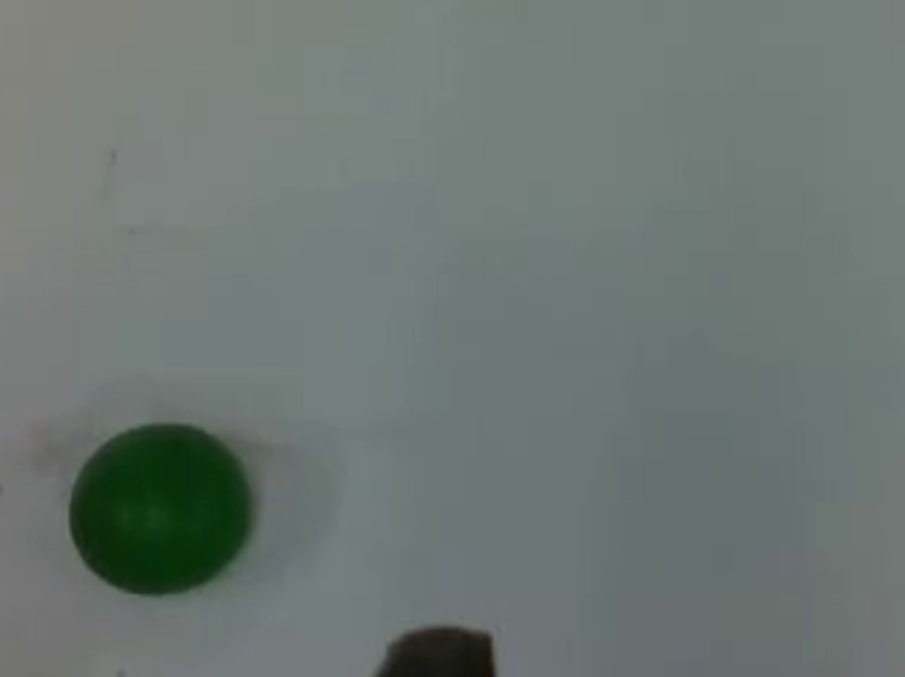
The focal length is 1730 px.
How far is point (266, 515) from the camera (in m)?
0.468
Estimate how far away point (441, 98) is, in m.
0.539
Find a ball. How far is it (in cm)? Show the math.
Position in the image: (161, 507)
Endpoints: (69, 509), (255, 509)
Apparent size = 255 - 69 = 186 px
Actual size ≈ 4.6 cm
Depth = focal length * actual size / apparent size = 1730 * 4.6 / 186 = 42.8 cm
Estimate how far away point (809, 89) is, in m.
0.544
